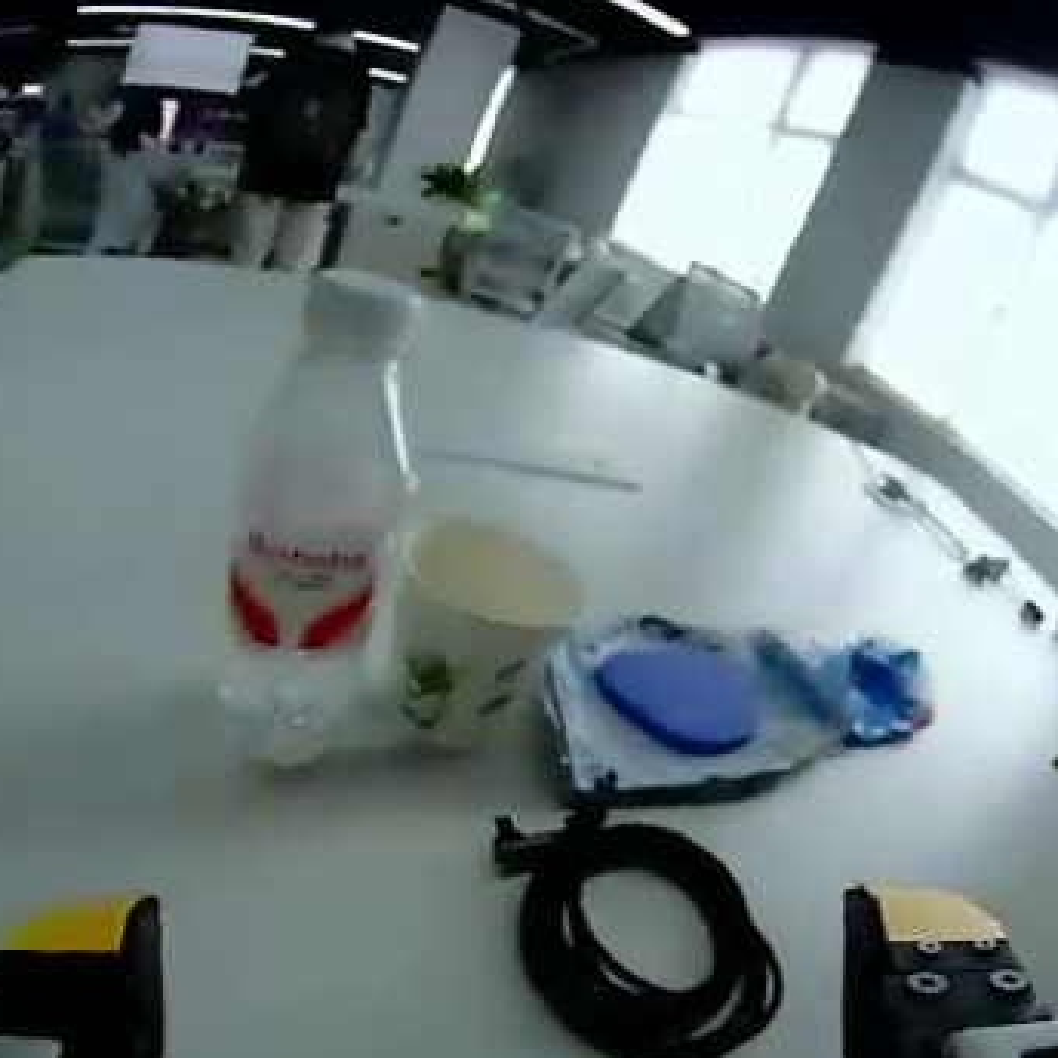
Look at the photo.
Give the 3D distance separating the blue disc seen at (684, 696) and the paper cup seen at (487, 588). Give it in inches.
roughly 5.3 inches

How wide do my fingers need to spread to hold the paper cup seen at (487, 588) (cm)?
I'd estimate 6.3 centimetres.

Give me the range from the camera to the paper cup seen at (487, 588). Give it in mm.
Roughly 281 millimetres.

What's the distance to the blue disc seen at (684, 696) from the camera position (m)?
Around 0.343 metres.

